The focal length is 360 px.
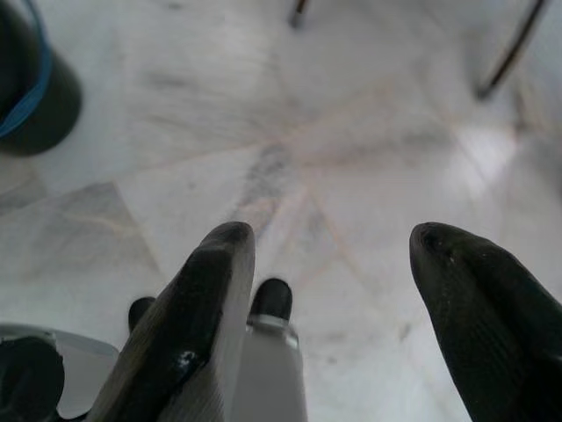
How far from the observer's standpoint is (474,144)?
795 mm

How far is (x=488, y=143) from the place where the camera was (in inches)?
31.45

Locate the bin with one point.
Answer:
[26,79]

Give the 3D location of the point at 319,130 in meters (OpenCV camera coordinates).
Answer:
(0.083, -0.158, 0.746)

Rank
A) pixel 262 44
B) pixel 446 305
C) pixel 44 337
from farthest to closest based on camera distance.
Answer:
1. pixel 262 44
2. pixel 44 337
3. pixel 446 305

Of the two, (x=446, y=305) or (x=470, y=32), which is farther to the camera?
(x=470, y=32)

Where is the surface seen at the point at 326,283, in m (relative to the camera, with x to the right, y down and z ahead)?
(0.092, 0.151, 0.695)

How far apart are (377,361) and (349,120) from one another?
1.605 ft

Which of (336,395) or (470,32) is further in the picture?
(470,32)

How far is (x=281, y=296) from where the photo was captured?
67.5 cm

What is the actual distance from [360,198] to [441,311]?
65.5 cm

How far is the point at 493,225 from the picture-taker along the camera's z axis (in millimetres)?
759

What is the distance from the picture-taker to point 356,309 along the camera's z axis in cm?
69.1

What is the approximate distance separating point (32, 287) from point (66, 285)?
2.64 inches

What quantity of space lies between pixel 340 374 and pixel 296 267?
8.56 inches

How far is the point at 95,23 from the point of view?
0.825 metres

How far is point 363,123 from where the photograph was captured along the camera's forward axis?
0.763 meters

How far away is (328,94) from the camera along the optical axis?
0.776m
